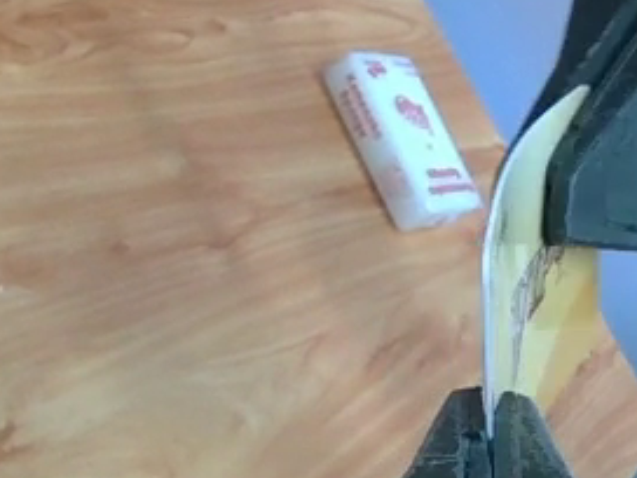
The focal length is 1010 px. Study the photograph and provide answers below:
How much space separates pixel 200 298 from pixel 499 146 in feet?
1.24

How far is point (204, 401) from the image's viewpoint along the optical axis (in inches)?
17.56

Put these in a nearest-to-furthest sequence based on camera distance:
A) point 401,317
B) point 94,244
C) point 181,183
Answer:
point 94,244
point 181,183
point 401,317

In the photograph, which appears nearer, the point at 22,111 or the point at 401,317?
the point at 22,111

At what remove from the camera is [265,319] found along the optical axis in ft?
1.63

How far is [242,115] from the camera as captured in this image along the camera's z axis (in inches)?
22.19

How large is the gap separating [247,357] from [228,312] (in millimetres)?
23

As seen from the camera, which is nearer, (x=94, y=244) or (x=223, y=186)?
(x=94, y=244)

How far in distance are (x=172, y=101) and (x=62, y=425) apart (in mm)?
193

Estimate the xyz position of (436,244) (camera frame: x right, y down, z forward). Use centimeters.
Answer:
(7.6, 0.4, 64.4)

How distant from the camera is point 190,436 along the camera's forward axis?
43.1 centimetres

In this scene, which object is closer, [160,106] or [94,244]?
[94,244]

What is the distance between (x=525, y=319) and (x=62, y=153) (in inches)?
13.34

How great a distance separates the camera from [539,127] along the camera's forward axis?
6.78 inches

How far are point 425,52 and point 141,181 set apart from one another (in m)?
0.34

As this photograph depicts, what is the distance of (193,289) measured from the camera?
1.556 feet

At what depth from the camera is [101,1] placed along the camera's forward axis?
52.8cm

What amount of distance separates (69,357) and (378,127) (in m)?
0.27

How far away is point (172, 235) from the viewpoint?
48.2 cm

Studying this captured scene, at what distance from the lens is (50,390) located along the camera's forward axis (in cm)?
39.6

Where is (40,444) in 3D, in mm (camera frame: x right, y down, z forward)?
(-98, 74, 383)

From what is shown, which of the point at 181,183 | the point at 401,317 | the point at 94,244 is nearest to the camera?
the point at 94,244

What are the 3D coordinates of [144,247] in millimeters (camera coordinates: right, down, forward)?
(-74, 4, 465)
